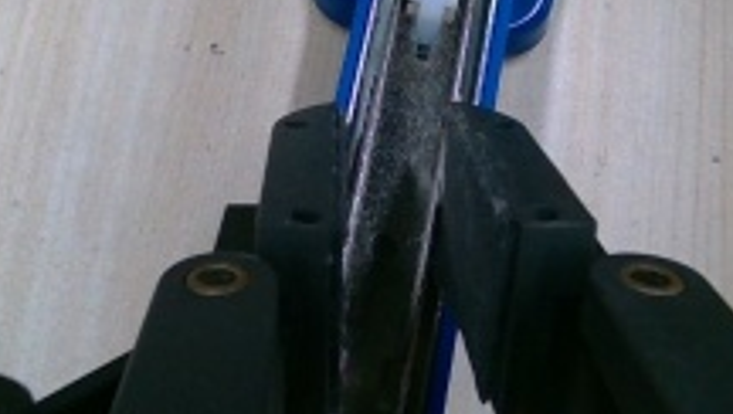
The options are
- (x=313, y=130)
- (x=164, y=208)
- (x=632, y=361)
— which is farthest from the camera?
(x=164, y=208)

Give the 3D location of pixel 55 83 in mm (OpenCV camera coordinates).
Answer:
(-64, -26, 148)

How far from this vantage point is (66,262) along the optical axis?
0.459 feet

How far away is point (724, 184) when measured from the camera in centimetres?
14.9

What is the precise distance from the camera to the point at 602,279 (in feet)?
0.247

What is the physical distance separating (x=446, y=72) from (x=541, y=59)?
0.056 meters

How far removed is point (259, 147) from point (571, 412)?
3.35 inches

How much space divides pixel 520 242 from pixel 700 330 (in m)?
0.018

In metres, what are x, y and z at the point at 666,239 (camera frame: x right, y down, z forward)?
(0.059, 0.006, 0.146)

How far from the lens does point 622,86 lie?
0.153m

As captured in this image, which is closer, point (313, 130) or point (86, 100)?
point (313, 130)

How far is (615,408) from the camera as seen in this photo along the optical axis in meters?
0.072

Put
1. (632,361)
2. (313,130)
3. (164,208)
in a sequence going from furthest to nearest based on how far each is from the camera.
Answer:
(164,208)
(313,130)
(632,361)

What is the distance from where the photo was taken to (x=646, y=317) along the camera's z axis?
0.070 meters

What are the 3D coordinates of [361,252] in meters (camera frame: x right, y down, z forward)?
(-0.001, 0.006, 0.098)

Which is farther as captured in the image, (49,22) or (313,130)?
(49,22)

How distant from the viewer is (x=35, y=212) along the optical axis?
0.142m

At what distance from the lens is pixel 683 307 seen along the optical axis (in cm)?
7.2

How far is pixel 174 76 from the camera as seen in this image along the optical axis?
0.488 feet

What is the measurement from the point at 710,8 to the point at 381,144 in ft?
0.319

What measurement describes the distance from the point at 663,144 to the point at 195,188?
0.310ft

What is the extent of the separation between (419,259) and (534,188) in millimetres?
22

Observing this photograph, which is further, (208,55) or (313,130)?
(208,55)
